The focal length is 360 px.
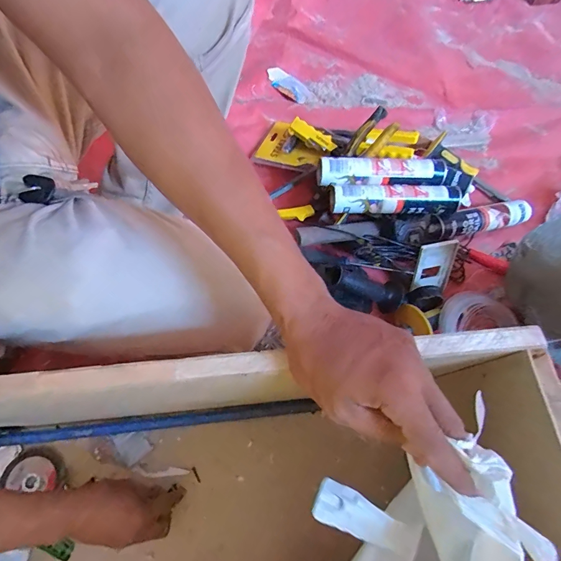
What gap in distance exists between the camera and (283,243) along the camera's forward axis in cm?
25.9

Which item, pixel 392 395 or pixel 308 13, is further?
pixel 308 13

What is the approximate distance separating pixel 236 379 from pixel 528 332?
39.5 cm

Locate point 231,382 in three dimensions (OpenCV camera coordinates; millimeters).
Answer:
(-76, 158, 556)

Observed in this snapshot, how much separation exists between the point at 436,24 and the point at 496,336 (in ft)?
3.199

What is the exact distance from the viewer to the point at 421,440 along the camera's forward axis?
0.708 feet

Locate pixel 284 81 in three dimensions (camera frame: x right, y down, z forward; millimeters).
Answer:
(9, -465, 840)

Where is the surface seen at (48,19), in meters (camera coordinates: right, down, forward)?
(-0.137, -0.154, 0.211)

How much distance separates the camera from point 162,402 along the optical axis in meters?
0.551

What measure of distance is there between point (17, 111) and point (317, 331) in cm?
35.6

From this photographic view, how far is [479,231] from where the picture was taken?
665 millimetres

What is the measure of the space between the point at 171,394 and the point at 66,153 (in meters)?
0.363

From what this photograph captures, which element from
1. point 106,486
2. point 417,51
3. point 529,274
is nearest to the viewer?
point 106,486

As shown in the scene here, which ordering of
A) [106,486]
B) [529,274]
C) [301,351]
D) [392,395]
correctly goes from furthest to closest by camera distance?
[529,274] > [106,486] > [301,351] > [392,395]

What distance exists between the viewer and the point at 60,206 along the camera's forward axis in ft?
1.125

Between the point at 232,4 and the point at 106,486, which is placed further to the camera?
the point at 106,486

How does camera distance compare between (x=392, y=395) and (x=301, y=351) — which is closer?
(x=392, y=395)

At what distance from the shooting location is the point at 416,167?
2.027ft

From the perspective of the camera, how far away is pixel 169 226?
38.2cm

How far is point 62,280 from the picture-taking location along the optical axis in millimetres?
307

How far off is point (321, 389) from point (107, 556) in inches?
18.86

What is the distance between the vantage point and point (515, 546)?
0.667 feet

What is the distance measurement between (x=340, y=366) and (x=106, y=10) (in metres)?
0.264
